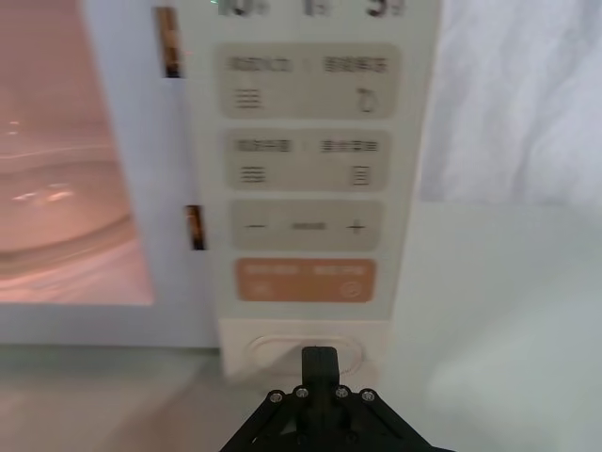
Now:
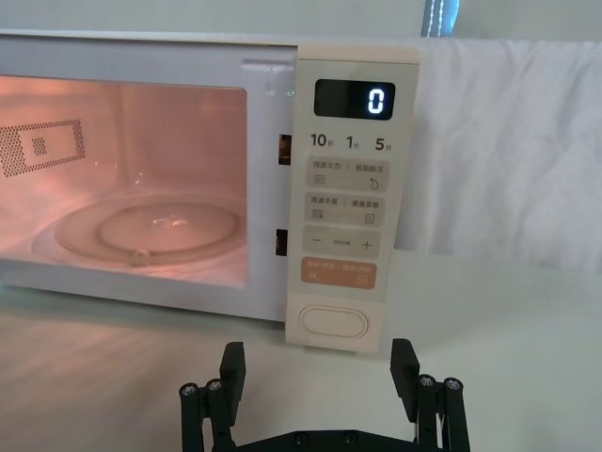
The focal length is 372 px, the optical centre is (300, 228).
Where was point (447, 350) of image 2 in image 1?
[474, 355]
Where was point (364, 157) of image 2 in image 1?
[342, 38]
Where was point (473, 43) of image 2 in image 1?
out of view
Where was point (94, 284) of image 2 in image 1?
out of view
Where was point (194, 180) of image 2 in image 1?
[96, 130]
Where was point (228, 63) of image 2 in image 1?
out of view
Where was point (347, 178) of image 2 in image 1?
[308, 92]
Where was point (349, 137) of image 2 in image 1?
out of view
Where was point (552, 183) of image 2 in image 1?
[567, 96]
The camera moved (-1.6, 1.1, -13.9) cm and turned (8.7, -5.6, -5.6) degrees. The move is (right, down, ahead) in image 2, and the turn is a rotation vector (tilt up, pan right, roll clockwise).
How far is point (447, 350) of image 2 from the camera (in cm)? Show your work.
Same point in image 1: (474, 355)
Lens distortion: small
Without the rotation = (474, 355) rotated by (-8.7, 5.6, 5.6) degrees = (517, 452)
Disparity in y = 452 - 350 = 102 px
Pixels from centre = 452 - 228 = 224 px
Depth = (focal length × move down - pixels from centre × move ahead) / disparity = (372 × 1.1 - 224 × (-13.9)) / 102 = (409.2 - (-3113.6)) / 102 = 3522.8 / 102 = 34.5 cm
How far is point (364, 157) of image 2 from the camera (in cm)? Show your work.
Same point in image 1: (342, 38)
Lens distortion: small
Without the rotation = (342, 38) rotated by (-8.7, 5.6, 5.6) degrees = (391, 108)
Disparity in y = 108 - 157 = -49 px
Pixels from centre = 108 - 228 = -120 px
Depth = (focal length × move down - pixels from centre × move ahead) / disparity = (372 × 1.1 - (-120) × (-13.9)) / (-49) = (409.2 - 1668) / (-49) = -1258.8 / (-49) = 25.7 cm
